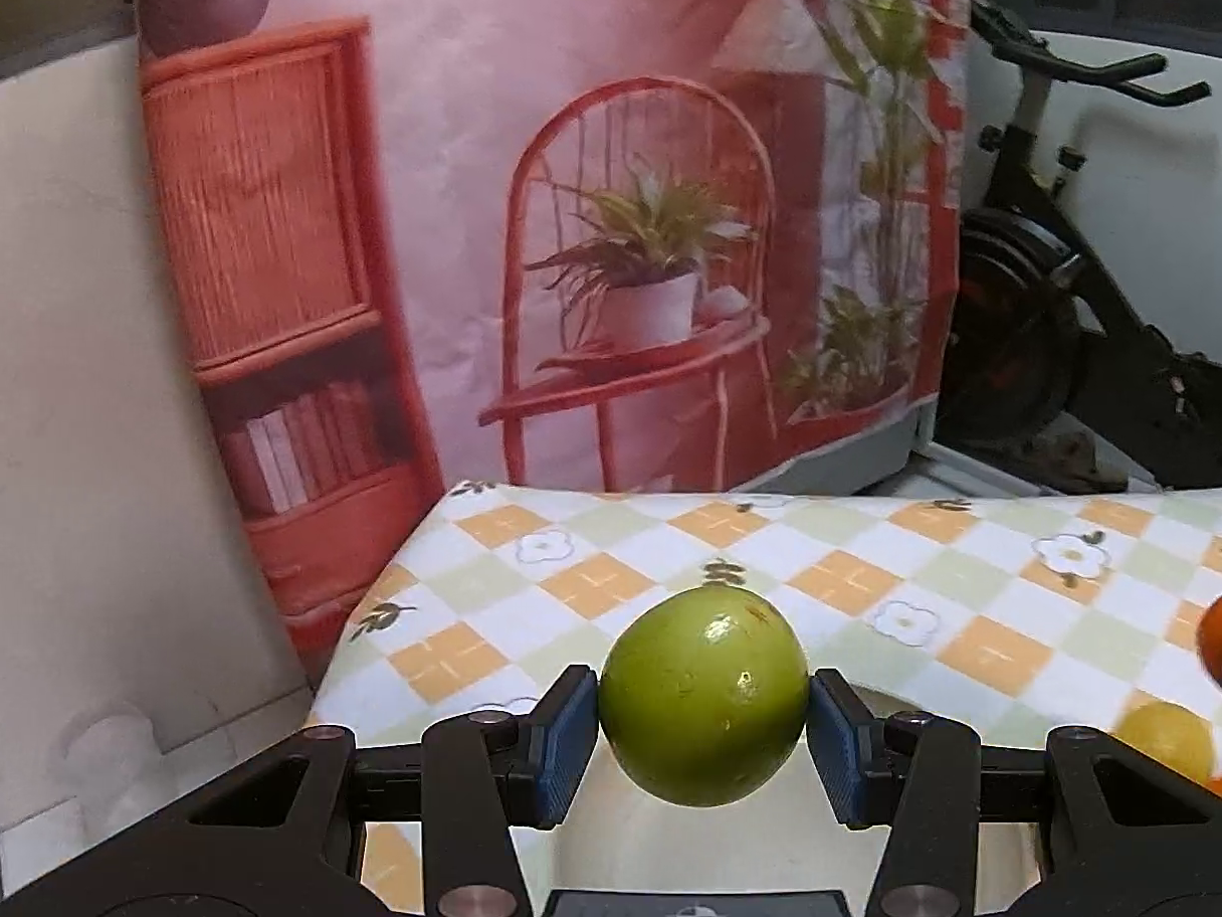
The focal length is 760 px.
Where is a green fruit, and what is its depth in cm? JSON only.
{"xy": [704, 686], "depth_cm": 13.9}
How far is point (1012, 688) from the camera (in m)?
0.386
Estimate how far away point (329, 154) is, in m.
0.564
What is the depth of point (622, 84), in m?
0.742
